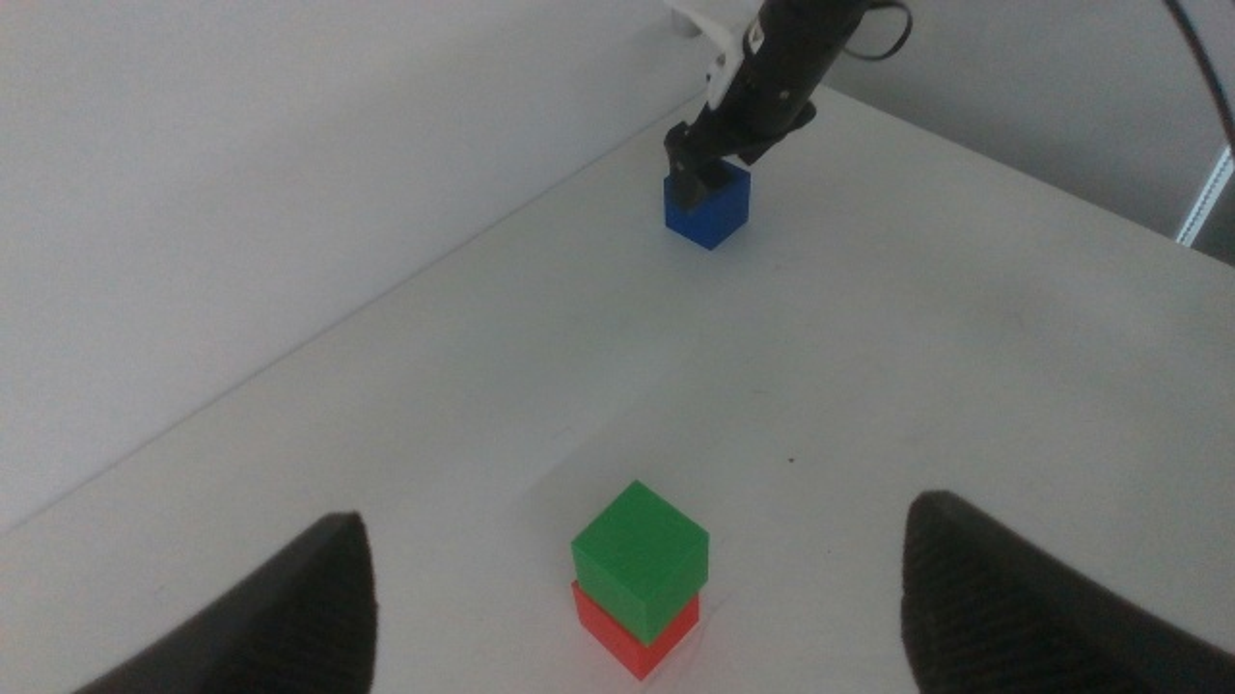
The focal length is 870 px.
Looking at the green cube @ x=641, y=548, how wide is it?
Answer: 2.6 inches.
Compare the depth of the green cube @ x=641, y=548 and the blue cube @ x=709, y=222; which is closer to the camera?
Answer: The green cube.
